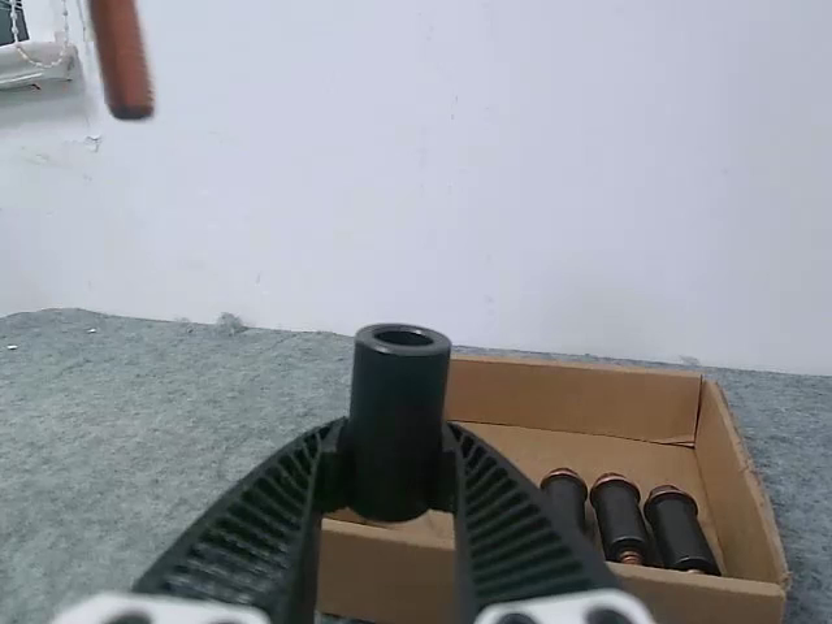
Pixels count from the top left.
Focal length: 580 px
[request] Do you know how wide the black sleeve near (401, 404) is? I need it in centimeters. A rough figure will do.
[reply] Close to 2 centimeters.
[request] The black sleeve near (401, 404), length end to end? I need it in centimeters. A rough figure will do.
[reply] Estimated 4 centimeters.
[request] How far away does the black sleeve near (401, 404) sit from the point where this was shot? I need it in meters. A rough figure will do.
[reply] Approximately 0.11 meters.
